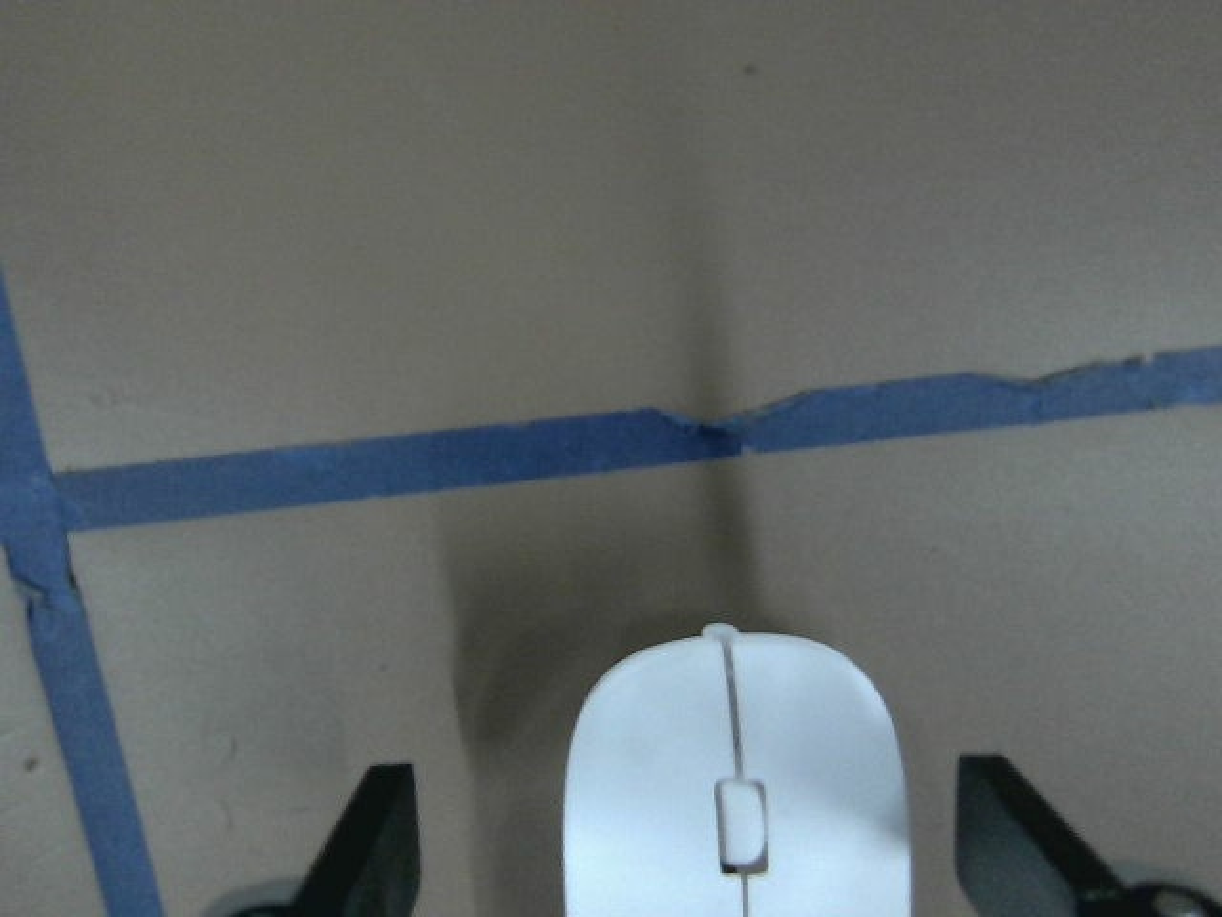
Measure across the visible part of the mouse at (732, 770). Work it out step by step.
Physical size ~ 5.5 cm
Edges: (566, 770), (902, 770)
Size in pixels = 902 - 566 = 336 px
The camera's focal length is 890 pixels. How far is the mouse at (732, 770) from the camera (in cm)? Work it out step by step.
Depth = focal length * physical size / size in pixels = 890 * 5.5 / 336 = 14.6 cm
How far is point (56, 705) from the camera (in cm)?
15.2
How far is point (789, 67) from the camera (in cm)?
13.7
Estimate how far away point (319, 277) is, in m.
0.139
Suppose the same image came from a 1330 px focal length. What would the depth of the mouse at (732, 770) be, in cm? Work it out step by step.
Depth = focal length * physical size / size in pixels = 1330 * 5.5 / 336 = 21.8 cm
